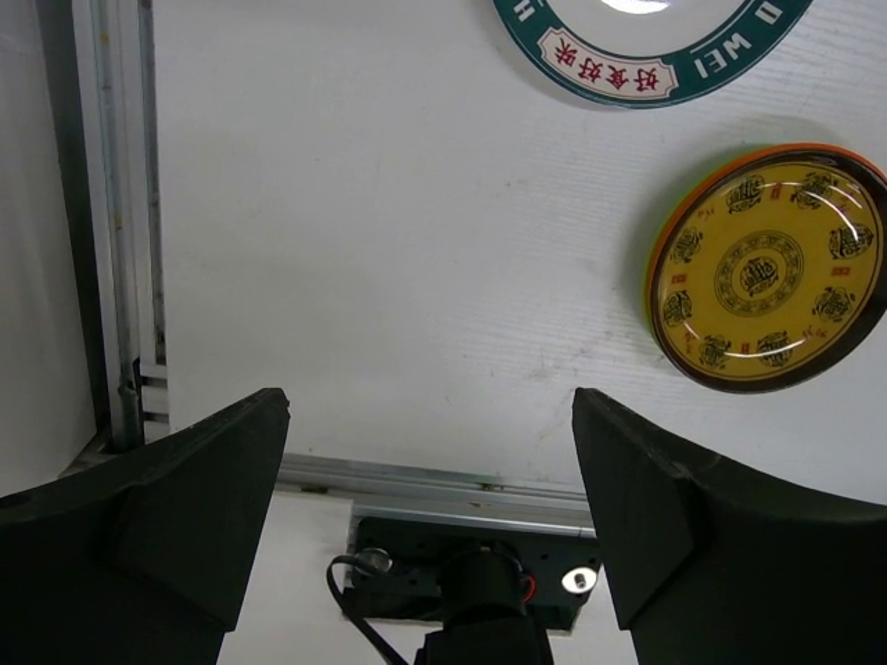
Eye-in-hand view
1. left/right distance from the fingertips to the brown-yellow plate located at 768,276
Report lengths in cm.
right by 20
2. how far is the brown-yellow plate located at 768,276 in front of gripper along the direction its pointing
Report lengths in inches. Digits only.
6
